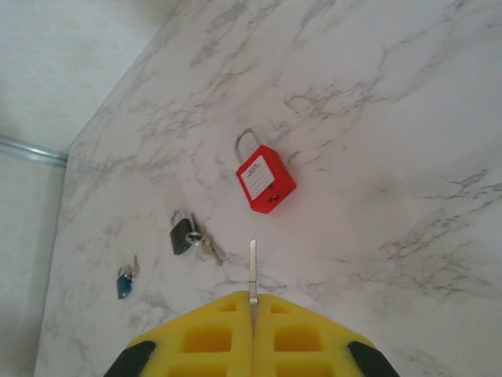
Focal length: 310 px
Question: What's the grasp width for the red padlock @ 265,180?
Answer: The red padlock @ 265,180 has a width of 4.1 centimetres.

Question: Estimate the real-world distance between the red padlock @ 265,180 and the small blue padlock @ 128,274.
Answer: The real-world distance between the red padlock @ 265,180 and the small blue padlock @ 128,274 is approximately 27.2 centimetres.

Question: Compare the depth of the red padlock @ 265,180 and the small blue padlock @ 128,274. Which is farther?
Answer: Comparing the red padlock @ 265,180 with the small blue padlock @ 128,274, the object at greater depth is the small blue padlock.

